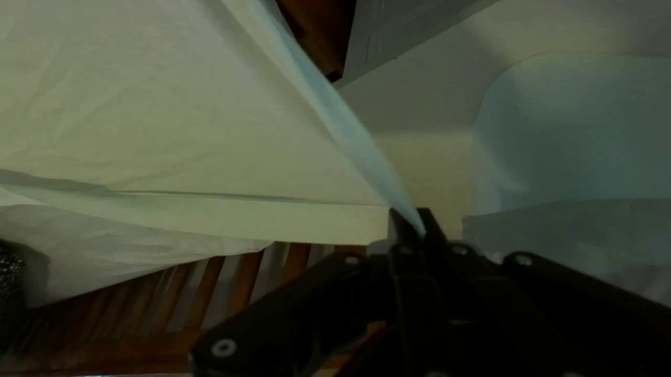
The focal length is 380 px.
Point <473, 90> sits 42.3 centimetres from the camera.
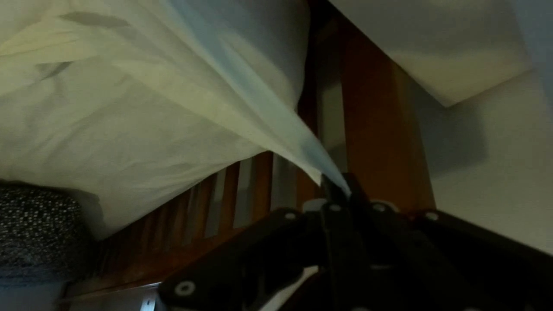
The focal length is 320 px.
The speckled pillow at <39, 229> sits 63.9 centimetres from the camera.
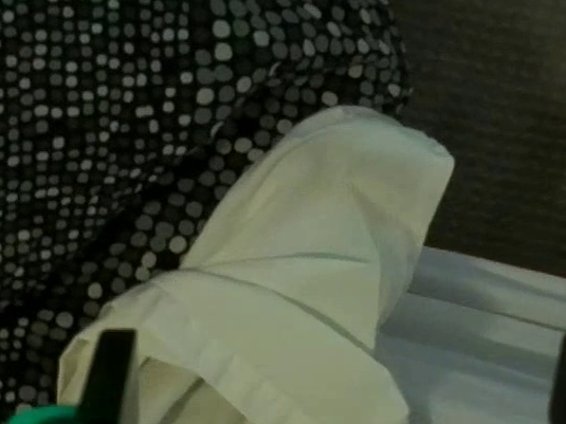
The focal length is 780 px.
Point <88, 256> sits 37.4 centimetres from the camera.
